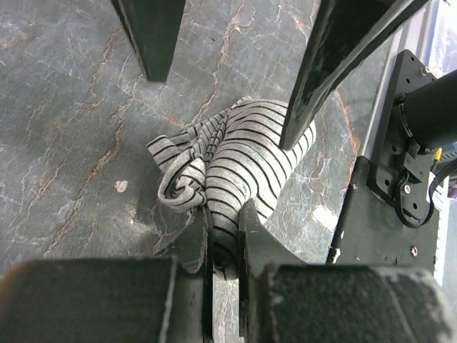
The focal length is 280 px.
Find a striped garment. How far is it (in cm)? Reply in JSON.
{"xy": [224, 162], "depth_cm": 13.8}
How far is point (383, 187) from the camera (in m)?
0.244
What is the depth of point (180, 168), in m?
0.136
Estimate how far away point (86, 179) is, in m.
0.149
